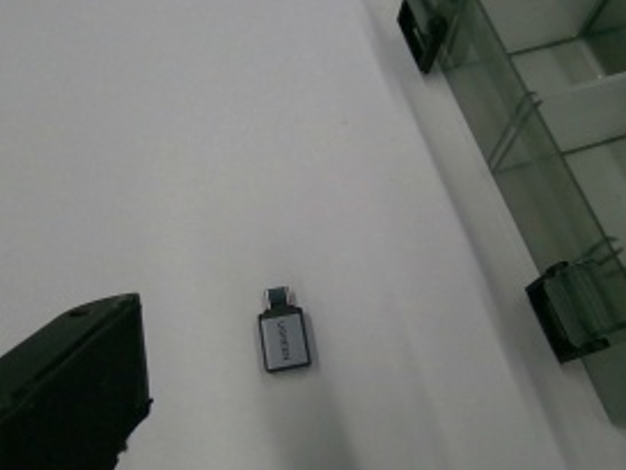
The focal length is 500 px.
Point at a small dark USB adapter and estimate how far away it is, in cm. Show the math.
Position in the image: (283, 319)
Endpoints: (275, 290), (288, 367)
Apparent size = sqrt((288 - 275)^2 + (367 - 290)^2) = 78 px
True size: about 2.5 cm
Distance = focal length * true size / apparent size = 500 * 2.5 / 78 = 16.0 cm
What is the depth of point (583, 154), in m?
0.187
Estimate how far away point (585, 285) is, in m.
0.136
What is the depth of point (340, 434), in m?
0.153
